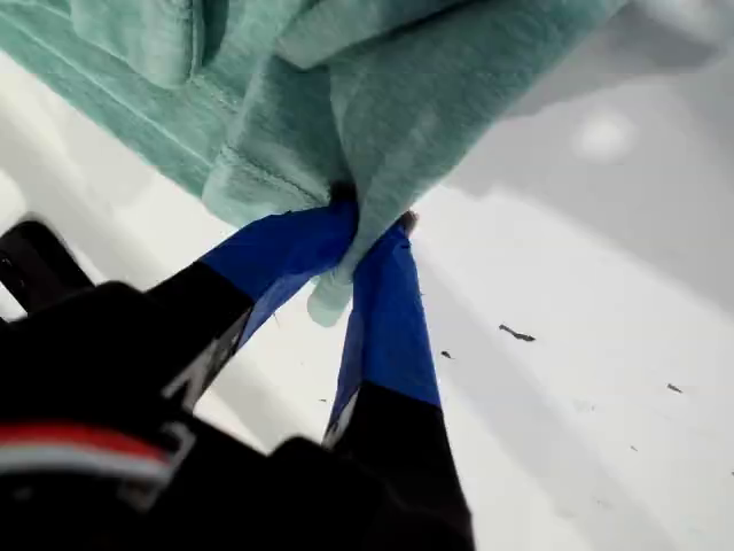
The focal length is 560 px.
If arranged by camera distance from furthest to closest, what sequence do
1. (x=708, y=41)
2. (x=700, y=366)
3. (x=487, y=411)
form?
1. (x=487, y=411)
2. (x=700, y=366)
3. (x=708, y=41)

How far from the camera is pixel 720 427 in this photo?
0.170 meters

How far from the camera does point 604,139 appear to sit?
13.9 centimetres

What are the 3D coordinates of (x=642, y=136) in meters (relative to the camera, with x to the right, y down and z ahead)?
(0.066, -0.033, 0.133)

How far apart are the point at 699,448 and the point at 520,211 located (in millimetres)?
95

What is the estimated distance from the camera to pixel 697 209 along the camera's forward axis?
136mm

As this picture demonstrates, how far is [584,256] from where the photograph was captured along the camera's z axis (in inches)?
6.35

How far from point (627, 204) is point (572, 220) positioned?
15 mm

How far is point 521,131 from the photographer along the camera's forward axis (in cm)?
15.0

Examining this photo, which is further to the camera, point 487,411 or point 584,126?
point 487,411

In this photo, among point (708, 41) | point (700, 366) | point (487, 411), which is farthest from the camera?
point (487, 411)

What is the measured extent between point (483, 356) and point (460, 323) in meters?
0.016

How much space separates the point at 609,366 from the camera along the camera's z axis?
17.9 centimetres

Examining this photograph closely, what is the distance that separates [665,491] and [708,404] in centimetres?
4.7

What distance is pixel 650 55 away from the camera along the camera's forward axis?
0.403 feet

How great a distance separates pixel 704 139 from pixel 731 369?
0.224 feet

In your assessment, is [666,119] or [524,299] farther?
[524,299]

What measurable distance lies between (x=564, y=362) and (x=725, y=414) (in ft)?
0.152

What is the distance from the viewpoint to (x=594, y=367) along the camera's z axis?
18.3 centimetres

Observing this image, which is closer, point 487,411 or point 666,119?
point 666,119

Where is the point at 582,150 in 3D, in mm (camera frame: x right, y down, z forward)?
(55, -32, 144)

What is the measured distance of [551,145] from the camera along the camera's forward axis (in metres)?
0.147

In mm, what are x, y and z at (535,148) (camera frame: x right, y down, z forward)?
(46, -34, 150)
